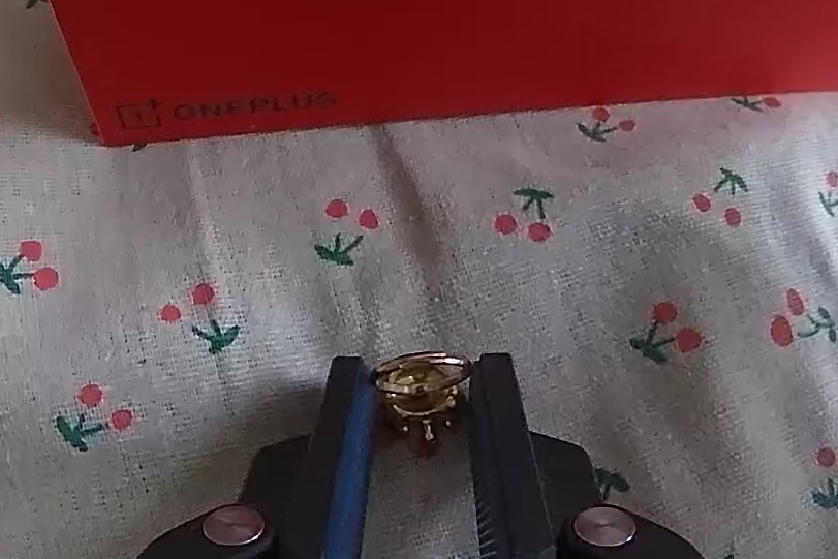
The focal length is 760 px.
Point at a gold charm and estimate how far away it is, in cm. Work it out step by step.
Position in the image: (421, 386)
Edge pixels: (401, 433), (428, 352)
Apparent span = √((428 - 401)² + (433 - 352)²) = 85 px
Real span ≈ 1.4 cm
Depth = focal length × real span / apparent span = 760 × 1.4 / 85 = 12.5 cm
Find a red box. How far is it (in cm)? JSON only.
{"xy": [272, 8], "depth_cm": 11.5}
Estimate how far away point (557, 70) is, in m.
0.142
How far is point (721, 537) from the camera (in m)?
0.111
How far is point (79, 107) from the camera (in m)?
0.137
